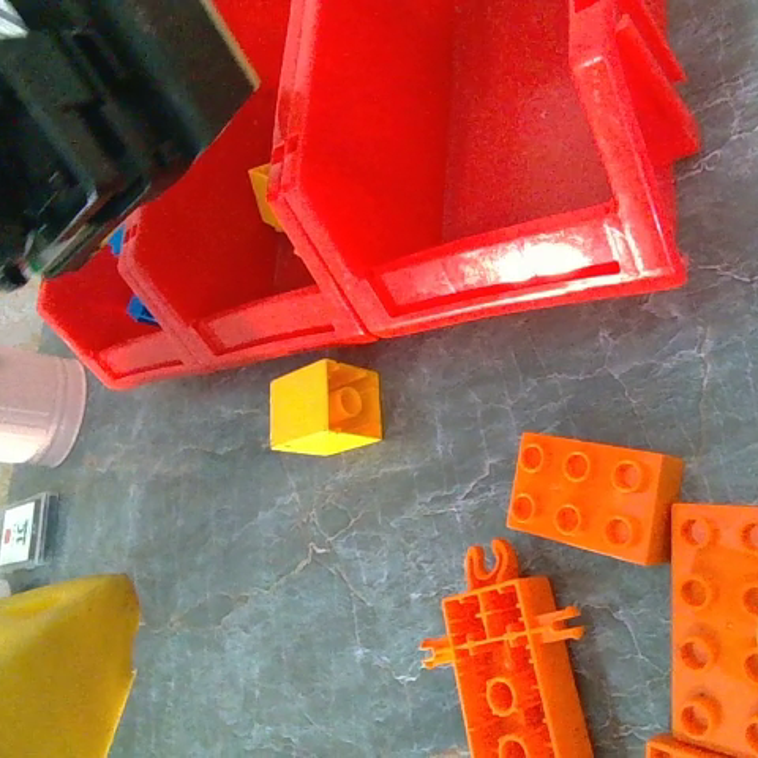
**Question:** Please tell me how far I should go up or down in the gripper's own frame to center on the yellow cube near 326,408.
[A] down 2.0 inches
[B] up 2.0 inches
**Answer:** [A]

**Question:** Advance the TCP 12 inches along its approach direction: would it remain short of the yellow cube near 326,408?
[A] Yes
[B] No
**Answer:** [B]

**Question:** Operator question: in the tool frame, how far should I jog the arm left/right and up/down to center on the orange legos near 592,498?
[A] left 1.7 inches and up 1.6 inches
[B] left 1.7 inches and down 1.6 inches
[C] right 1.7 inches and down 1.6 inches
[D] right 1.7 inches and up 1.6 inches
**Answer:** [C]

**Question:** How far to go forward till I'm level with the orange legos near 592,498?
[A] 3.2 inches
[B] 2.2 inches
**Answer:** [A]

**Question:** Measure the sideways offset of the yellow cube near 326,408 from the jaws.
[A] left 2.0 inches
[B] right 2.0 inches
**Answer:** [A]

